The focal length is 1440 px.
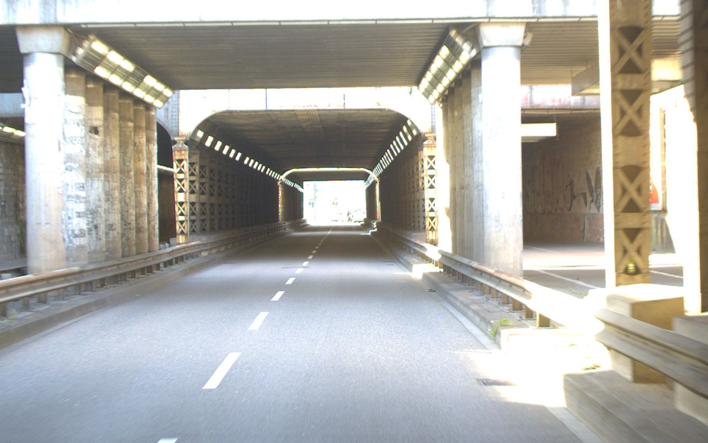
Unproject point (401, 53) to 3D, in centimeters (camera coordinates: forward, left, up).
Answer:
(2879, -95, 334)

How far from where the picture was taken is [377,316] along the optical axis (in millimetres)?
21402

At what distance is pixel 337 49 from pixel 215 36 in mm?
3138

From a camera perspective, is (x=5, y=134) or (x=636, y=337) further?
(x=5, y=134)

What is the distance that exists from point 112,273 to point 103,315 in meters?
4.44

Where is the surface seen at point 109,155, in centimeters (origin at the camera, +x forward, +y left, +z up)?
(2832, 482, 130)

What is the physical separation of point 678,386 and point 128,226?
20998 millimetres

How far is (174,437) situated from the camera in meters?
9.96

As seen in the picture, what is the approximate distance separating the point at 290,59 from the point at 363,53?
1.87 metres

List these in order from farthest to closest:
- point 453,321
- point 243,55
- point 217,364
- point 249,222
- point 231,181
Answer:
point 249,222 > point 231,181 > point 243,55 > point 453,321 > point 217,364

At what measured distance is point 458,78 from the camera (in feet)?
97.2

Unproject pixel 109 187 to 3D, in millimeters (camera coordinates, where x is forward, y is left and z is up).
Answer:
(28315, 4822, 656)

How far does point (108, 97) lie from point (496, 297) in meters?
9.53

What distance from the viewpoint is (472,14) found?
2387cm

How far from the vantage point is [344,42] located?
26.7 m

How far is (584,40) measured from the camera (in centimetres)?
2661

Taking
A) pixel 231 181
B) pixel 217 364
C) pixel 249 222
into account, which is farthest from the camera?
pixel 249 222

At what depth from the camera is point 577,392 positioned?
38.2ft

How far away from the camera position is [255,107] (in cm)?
4501

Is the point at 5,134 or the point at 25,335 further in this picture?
the point at 5,134

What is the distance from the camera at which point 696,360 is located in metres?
9.03

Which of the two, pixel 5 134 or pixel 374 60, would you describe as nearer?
pixel 374 60

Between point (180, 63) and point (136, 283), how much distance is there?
4.93 meters
